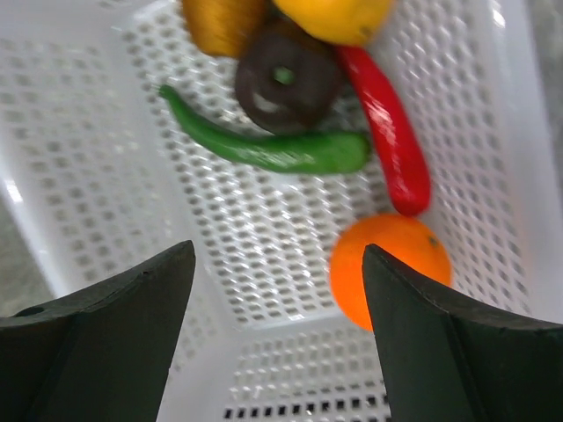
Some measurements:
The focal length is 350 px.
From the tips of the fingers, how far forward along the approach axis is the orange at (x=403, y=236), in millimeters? The orange at (x=403, y=236) is 36mm ahead.
